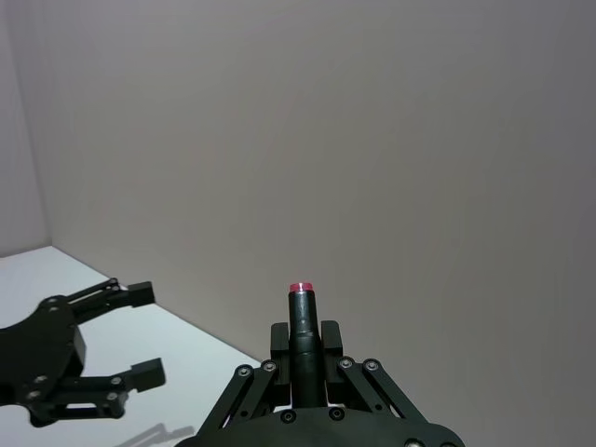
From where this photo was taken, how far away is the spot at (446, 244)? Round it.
It's 30cm away.
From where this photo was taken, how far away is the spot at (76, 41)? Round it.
It's 57cm away.
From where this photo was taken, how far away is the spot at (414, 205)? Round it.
It's 31cm away.
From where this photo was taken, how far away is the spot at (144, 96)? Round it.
It's 50cm away.
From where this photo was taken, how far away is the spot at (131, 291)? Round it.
It's 29cm away.
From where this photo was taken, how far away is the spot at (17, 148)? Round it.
It's 75cm away.
